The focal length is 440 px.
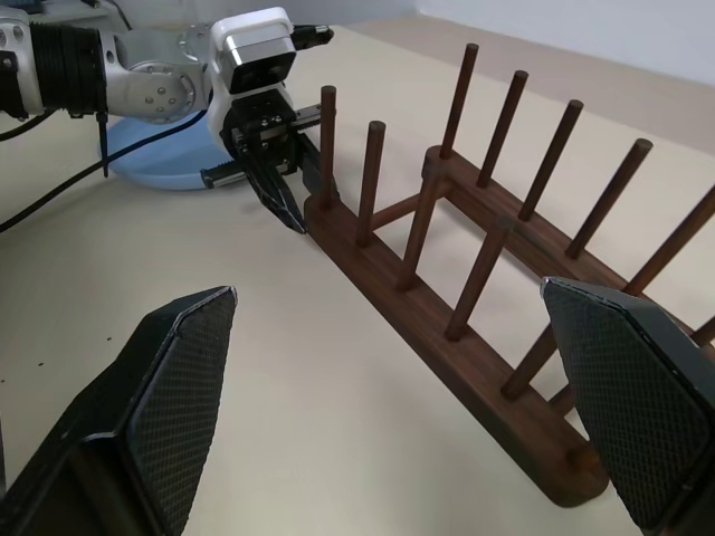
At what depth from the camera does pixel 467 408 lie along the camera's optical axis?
22.5cm

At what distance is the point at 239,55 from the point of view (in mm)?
264

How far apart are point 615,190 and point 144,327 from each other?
9.99 inches

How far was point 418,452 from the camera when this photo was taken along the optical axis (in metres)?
0.209

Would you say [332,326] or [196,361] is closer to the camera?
[196,361]

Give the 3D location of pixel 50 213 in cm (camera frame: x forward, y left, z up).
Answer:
(36.2, 25.1, 4.4)

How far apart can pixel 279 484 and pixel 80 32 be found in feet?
1.028

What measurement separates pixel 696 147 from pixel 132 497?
0.547 meters

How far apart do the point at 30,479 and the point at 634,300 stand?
0.096m

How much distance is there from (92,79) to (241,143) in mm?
111

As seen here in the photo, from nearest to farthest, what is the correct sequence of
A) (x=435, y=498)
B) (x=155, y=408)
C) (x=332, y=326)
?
(x=155, y=408) < (x=435, y=498) < (x=332, y=326)

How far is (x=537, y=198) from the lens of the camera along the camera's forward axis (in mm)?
294

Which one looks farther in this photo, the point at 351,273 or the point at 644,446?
the point at 351,273

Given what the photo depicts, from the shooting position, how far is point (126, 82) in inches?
12.12

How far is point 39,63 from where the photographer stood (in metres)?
0.284

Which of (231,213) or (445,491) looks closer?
(445,491)

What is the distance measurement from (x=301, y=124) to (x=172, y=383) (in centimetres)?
28.5

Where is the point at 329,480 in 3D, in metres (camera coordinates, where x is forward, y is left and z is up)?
(0.201, 0.010, -0.100)

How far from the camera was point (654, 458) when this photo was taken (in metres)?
0.067

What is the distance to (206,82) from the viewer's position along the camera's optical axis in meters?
0.328

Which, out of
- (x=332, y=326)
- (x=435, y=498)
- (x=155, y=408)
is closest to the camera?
(x=155, y=408)

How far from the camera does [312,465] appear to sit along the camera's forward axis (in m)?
0.207

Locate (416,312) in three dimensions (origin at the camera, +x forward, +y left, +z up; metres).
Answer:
(0.258, -0.039, -0.027)
